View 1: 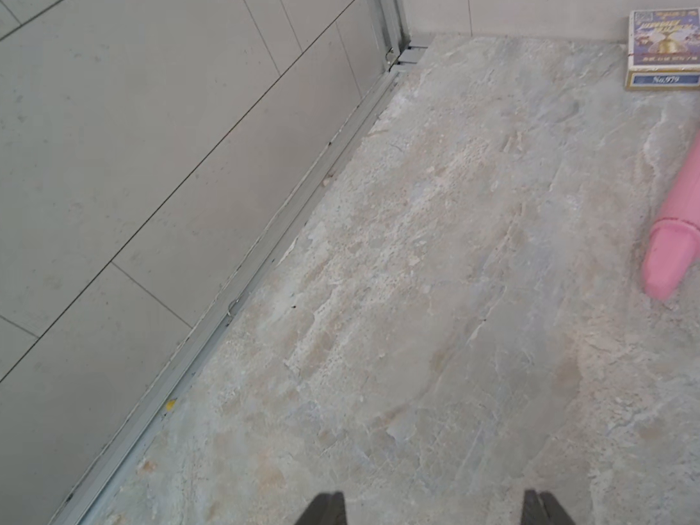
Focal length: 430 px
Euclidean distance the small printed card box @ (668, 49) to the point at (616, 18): 3 inches
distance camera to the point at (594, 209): 10 inches
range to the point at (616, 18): 14 inches
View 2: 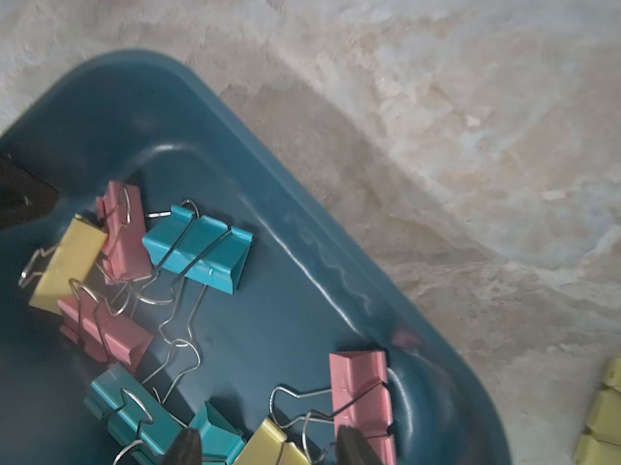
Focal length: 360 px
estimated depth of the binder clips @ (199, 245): 7 inches
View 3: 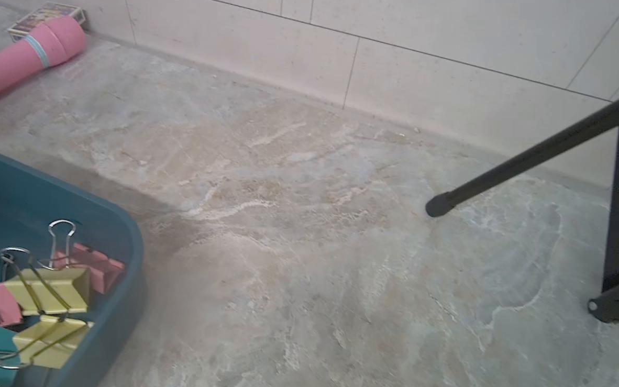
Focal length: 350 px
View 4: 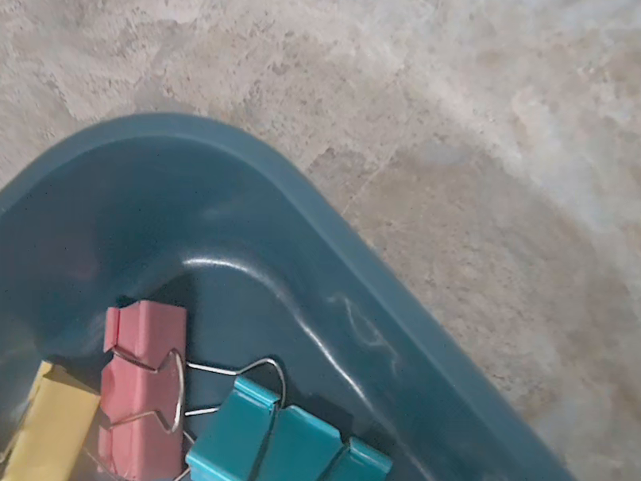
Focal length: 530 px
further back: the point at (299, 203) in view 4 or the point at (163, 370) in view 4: the point at (163, 370) in view 4
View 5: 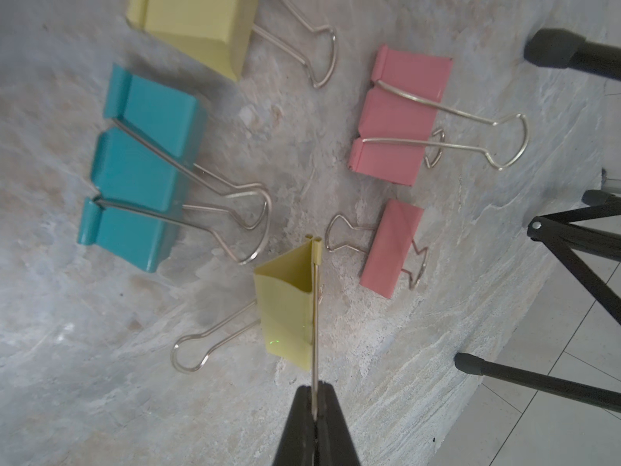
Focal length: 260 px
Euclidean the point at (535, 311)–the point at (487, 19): 15 inches
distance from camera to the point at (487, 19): 6 inches
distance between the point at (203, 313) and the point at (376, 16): 6 inches
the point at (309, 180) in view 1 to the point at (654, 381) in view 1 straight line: 12 inches
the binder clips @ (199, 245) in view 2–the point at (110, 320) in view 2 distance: 3 inches
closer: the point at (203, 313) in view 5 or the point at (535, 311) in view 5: the point at (203, 313) in view 5
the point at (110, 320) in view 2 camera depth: 7 inches
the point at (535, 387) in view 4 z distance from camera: 6 inches
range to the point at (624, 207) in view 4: 7 inches
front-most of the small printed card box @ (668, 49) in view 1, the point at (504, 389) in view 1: the point at (504, 389) in view 1
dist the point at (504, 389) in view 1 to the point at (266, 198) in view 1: 11 inches
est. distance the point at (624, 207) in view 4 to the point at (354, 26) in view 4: 4 inches
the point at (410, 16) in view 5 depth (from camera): 5 inches
